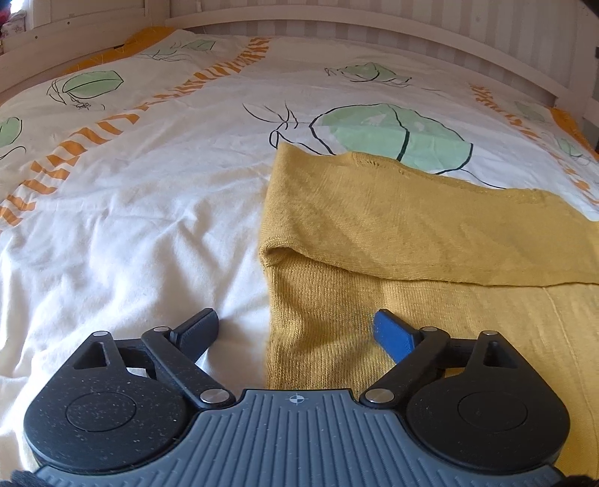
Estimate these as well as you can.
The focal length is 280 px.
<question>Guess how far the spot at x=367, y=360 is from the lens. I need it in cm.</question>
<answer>11.3 cm.</answer>
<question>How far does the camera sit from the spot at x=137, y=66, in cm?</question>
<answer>46.9 cm.</answer>
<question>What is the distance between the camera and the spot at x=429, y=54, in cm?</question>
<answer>78.6 cm.</answer>
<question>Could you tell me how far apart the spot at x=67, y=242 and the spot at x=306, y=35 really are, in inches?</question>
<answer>43.0 in.</answer>
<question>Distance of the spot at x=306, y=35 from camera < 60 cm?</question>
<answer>No.</answer>
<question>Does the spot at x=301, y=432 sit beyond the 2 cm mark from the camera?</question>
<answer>Yes.</answer>
